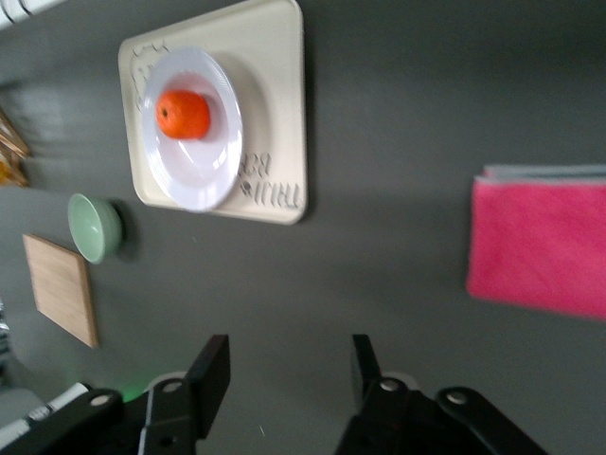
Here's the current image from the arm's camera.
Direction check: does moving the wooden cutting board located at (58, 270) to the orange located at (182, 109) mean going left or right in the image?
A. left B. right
B. right

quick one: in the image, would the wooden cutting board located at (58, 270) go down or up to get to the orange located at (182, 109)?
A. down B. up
B. up

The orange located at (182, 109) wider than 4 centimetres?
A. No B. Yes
B. Yes

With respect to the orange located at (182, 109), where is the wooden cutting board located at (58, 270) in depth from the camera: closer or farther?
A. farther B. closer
A. farther

